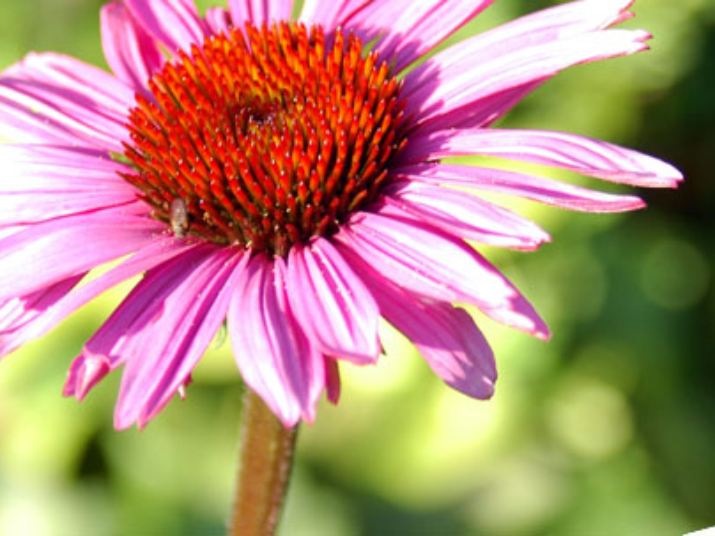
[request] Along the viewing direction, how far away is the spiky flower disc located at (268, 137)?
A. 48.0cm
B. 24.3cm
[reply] B
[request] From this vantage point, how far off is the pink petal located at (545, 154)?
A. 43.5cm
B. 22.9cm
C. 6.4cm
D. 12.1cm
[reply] B
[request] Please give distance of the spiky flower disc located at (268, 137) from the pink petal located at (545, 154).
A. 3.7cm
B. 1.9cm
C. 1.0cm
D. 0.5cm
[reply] A
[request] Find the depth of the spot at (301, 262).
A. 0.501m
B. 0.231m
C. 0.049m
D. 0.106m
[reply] B
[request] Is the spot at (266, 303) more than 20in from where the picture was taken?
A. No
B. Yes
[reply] A
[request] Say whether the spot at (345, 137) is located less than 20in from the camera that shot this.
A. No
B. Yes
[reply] B
